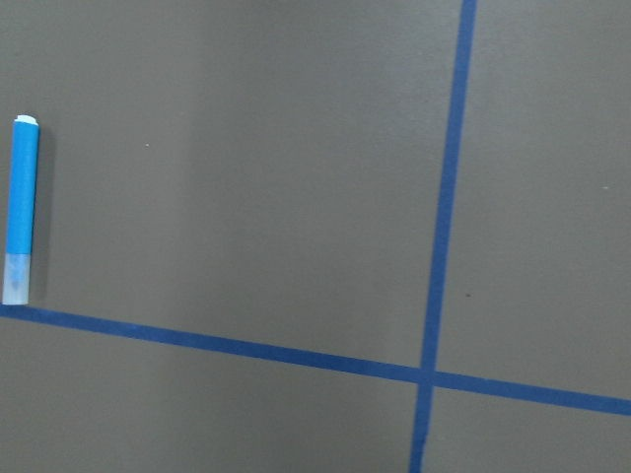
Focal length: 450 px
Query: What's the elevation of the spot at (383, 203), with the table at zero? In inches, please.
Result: about 0.0 in
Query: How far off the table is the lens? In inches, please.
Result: about 12.3 in
